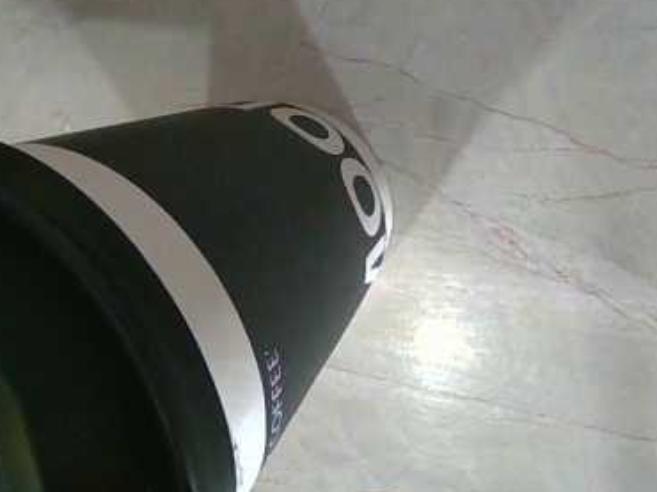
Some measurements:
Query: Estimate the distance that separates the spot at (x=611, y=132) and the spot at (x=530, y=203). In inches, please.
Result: 1.0 in
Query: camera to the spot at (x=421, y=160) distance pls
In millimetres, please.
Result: 185 mm
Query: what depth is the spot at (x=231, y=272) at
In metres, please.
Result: 0.104 m
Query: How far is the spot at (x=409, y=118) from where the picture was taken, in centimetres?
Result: 18.2 cm
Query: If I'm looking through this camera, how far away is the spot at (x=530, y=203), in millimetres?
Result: 178 mm
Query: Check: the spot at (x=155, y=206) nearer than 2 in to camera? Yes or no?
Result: no
